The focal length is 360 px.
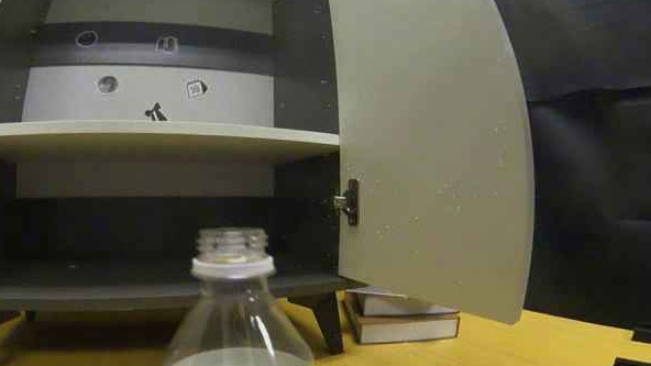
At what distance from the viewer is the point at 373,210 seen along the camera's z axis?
0.392 meters

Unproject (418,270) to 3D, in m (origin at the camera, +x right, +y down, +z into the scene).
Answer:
(0.092, 0.092, 0.326)

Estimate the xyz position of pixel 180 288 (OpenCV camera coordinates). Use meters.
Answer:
(-0.159, 0.132, 0.355)

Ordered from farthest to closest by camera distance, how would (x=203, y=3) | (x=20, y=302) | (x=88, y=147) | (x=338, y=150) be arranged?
(x=203, y=3) → (x=338, y=150) → (x=88, y=147) → (x=20, y=302)

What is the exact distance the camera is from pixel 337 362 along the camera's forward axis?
0.410 metres

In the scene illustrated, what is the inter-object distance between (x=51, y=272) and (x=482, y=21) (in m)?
0.586

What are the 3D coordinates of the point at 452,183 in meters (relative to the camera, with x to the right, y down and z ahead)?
(0.113, -0.003, 0.303)

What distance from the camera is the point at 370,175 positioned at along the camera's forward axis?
1.320 feet

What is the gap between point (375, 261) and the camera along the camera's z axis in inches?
14.95

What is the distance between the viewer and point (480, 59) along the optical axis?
0.271 meters

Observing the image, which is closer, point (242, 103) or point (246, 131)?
point (246, 131)

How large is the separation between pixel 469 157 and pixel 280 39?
0.512 meters

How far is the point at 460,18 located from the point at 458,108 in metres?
0.102

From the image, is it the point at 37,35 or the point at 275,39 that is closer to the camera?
the point at 37,35

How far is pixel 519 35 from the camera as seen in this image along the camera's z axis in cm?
105.9

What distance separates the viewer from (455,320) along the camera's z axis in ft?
1.616

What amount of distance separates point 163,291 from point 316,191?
25.7 centimetres

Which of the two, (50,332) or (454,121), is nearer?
(454,121)

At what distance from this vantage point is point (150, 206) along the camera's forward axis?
0.536 meters

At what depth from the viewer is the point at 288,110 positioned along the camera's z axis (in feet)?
2.041

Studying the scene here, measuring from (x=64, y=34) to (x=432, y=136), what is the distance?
0.652 metres

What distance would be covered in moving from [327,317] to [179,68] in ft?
1.782

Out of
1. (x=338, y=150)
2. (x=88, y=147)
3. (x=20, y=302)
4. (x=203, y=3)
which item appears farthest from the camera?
(x=203, y=3)
